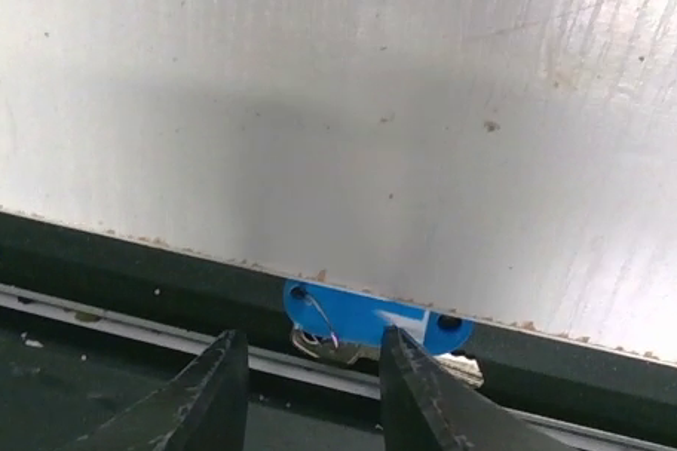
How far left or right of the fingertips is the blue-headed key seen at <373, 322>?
0.5 in to the right.
